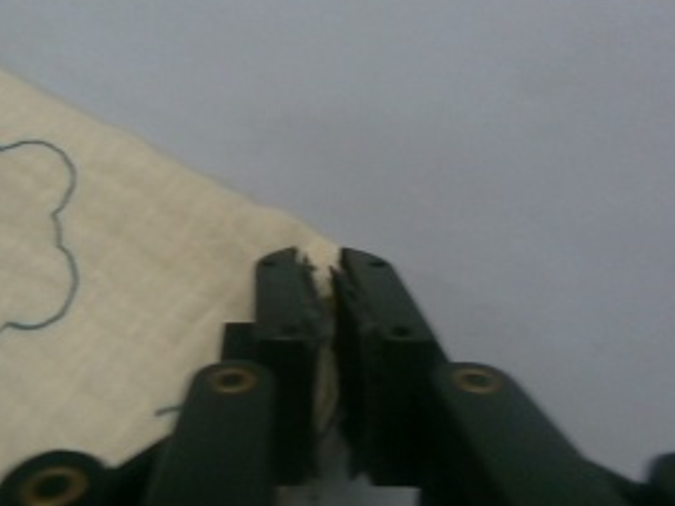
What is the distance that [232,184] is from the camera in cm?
13.3

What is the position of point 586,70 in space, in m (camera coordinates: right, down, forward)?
(0.068, -0.050, 0.159)

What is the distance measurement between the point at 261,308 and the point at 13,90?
116 mm

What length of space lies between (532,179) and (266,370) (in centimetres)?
9.4

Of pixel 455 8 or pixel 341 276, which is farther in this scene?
pixel 455 8

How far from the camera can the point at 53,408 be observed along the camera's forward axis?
8.7 centimetres

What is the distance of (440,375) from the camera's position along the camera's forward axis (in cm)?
7.3

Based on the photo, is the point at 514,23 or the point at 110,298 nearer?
the point at 110,298

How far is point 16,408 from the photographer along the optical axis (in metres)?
0.087

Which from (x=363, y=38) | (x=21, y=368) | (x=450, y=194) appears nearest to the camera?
(x=21, y=368)

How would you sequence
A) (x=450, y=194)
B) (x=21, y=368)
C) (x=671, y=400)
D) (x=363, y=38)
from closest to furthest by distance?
1. (x=21, y=368)
2. (x=671, y=400)
3. (x=450, y=194)
4. (x=363, y=38)

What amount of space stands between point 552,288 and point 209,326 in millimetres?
75

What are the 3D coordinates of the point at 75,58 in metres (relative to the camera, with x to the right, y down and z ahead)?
(-0.082, -0.061, 0.160)

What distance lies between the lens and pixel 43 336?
94 millimetres

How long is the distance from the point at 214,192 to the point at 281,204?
0.019 metres

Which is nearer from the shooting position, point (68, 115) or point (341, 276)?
point (341, 276)

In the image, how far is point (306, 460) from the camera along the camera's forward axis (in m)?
0.079

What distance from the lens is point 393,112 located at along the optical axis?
0.490 ft

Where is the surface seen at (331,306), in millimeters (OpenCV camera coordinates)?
(-1, 9, 95)

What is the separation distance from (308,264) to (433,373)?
0.035 m

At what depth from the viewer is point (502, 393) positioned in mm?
70

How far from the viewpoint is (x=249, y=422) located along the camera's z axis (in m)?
0.062

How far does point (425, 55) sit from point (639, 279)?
0.082 meters
